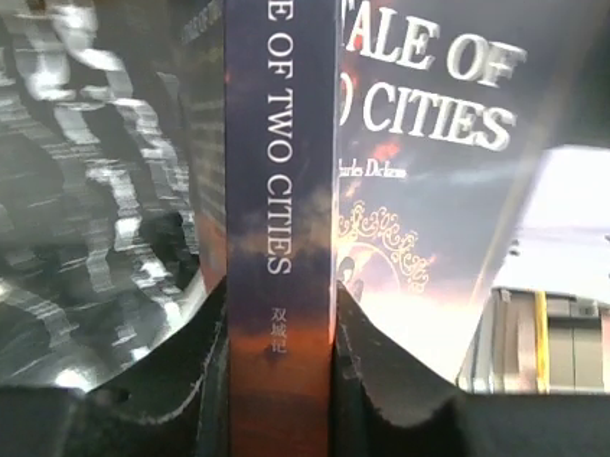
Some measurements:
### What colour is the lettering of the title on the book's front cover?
White

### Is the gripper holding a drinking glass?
No, it is holding a book.

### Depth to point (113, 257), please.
34.5 centimeters

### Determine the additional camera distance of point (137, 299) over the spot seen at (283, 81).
26.9 centimeters

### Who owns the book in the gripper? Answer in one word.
Unknown

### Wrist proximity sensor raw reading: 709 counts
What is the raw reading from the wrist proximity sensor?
The wrist proximity sensor reads 709 counts.

